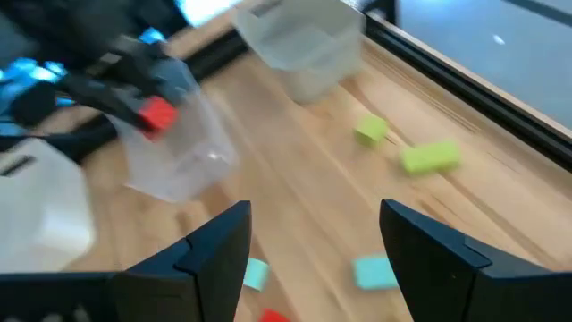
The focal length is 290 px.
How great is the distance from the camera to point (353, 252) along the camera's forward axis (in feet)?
1.051

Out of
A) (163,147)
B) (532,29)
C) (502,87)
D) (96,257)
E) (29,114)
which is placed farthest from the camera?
(532,29)

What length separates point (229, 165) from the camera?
1.352 feet

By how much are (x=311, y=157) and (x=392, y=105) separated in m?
0.135

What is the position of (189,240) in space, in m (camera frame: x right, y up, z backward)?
(-0.026, -0.020, -0.074)

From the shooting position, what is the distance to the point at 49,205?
375mm

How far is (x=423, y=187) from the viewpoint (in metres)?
0.336

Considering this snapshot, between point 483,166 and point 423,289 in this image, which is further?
point 483,166

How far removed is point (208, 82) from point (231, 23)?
6.50 inches

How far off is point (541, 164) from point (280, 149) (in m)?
0.308

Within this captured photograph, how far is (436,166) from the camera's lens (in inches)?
13.05

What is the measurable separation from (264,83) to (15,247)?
462mm

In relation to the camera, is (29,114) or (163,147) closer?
(163,147)

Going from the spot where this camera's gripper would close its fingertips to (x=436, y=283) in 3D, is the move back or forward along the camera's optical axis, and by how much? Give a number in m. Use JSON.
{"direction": "back", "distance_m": 0.038}

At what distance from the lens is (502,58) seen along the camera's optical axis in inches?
55.18

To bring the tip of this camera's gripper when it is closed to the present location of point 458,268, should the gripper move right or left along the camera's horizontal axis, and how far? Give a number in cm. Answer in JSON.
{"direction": "right", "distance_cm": 2.6}

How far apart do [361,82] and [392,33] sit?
0.099 m

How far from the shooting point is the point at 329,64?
402 mm

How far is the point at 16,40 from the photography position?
689mm

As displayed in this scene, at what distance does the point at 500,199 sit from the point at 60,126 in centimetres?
76.3

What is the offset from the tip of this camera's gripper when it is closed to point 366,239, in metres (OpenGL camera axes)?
(0.074, -0.068, -0.215)

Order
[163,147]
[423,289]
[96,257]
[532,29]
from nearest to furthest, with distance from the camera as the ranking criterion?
[423,289] → [96,257] → [163,147] → [532,29]

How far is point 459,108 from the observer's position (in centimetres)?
37.3

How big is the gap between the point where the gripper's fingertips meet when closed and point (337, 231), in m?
0.240

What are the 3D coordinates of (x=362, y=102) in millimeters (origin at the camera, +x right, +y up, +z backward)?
(103, 87, -420)

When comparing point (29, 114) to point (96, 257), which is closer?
point (96, 257)

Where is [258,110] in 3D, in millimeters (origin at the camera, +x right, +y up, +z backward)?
(-53, 83, -465)
